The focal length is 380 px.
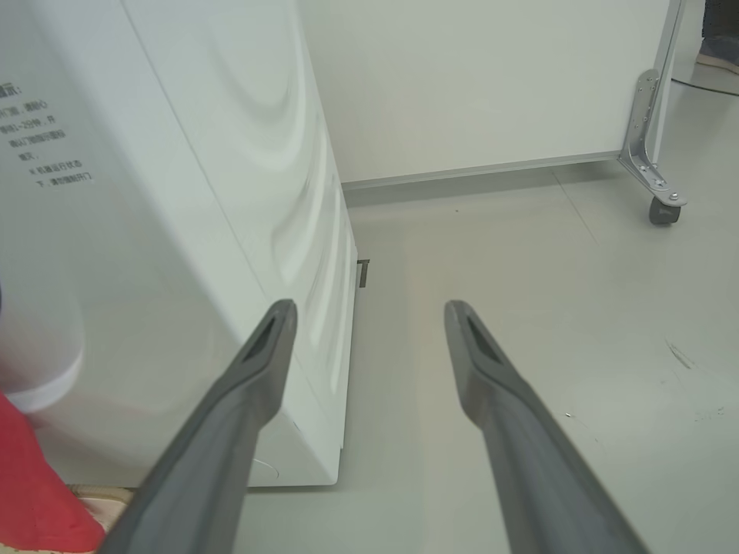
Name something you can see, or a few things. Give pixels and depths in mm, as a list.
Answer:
- white panel (479, 77): 721 mm
- caster (663, 212): 702 mm

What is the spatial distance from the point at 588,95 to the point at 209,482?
0.888 metres

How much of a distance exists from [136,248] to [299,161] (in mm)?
276

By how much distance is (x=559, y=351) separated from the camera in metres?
0.556

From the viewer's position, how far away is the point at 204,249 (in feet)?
0.708

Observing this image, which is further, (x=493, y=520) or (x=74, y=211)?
(x=493, y=520)

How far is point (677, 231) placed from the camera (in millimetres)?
707

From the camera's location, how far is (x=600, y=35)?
676 mm

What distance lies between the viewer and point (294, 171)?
0.416 meters

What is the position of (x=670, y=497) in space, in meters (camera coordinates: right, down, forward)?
(0.320, 0.234, 0.389)

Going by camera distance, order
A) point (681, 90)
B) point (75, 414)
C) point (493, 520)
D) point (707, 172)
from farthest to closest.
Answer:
point (681, 90), point (707, 172), point (493, 520), point (75, 414)

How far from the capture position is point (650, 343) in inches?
21.26

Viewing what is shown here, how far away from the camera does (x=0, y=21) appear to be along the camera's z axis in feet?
0.426

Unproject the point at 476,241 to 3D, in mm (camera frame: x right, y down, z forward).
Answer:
(212, -74, 789)

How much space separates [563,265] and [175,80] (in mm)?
665

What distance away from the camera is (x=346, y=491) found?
1.467 ft

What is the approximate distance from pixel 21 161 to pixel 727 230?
950 mm

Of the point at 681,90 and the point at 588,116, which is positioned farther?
the point at 681,90
